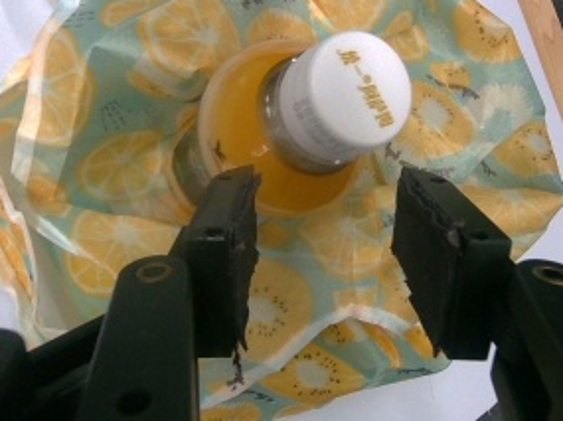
How wide is the white cap @ x=344, y=87 where the fingers would close on it?
1) 2.4 inches
2) 1.3 inches
2)
What is the distance between the camera and the white cap @ x=344, y=87?
1) 4.0 inches
2) 2.5 inches
1)
